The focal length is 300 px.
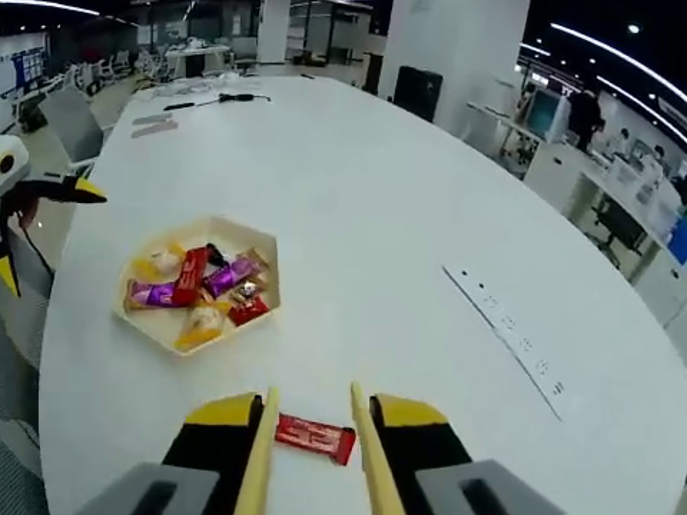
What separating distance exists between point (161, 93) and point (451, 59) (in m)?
2.42

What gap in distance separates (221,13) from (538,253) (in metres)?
6.88

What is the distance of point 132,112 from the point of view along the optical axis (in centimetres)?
86.1

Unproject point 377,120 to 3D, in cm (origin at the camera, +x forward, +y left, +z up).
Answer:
(100.6, -12.8, 49.2)

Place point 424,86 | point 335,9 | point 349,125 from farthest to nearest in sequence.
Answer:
point 335,9
point 424,86
point 349,125

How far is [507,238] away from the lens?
22.14 inches

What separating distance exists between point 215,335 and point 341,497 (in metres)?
0.19

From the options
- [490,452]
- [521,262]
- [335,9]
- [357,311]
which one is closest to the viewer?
[490,452]

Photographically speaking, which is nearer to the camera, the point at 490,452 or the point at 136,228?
the point at 490,452

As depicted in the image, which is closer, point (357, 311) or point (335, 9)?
point (357, 311)

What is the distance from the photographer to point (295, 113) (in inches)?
36.63

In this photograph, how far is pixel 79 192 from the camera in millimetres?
255

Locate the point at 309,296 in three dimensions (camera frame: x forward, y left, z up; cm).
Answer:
(36.4, 4.1, -4.8)

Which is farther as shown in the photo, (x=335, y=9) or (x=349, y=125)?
(x=335, y=9)

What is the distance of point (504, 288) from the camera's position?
0.44 metres

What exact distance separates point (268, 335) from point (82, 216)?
1.410 feet

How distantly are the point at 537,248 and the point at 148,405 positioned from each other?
0.72 meters

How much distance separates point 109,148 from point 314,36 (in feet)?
21.11

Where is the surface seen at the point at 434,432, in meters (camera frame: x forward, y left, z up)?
(0.078, -0.029, -0.053)

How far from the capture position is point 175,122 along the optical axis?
2.508 feet

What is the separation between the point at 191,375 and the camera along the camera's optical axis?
0.843 feet

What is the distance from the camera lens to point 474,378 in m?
0.31

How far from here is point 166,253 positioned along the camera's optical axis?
1.092 ft
